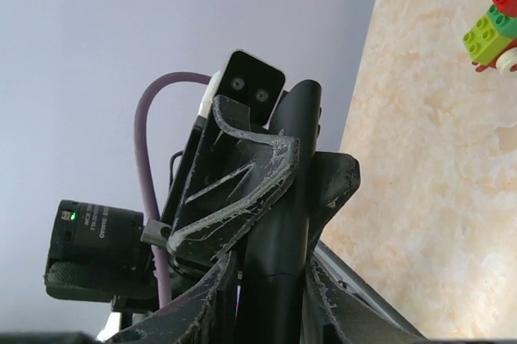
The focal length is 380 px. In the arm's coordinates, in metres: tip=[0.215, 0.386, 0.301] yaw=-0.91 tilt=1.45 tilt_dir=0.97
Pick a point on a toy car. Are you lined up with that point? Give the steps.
Toy car: at (516, 19)
Where the gripper would land if lowered straight down: right of the image
Offset right in the image: about -0.011 m
Offset up in the image: about 0.235 m
Image right, in the arm's axes = (cos(yaw), sin(yaw)) = (cos(-0.91), sin(-0.91)) = (0.614, -0.790)
Image up, in the arm's axes = (-sin(yaw), cos(yaw)) = (0.790, 0.614)
Move = offset right * image right + offset up * image up = -0.011 * (0.614, -0.790) + 0.235 * (0.790, 0.614) = (0.179, 0.153) m
Goal = tip + move = (0.215, 0.386) + (0.179, 0.153) = (0.394, 0.539) m
Length of the move = sqrt(0.179^2 + 0.153^2) = 0.235 m
Lined up (within 0.02 m)? 0.235 >= 0.02, so no
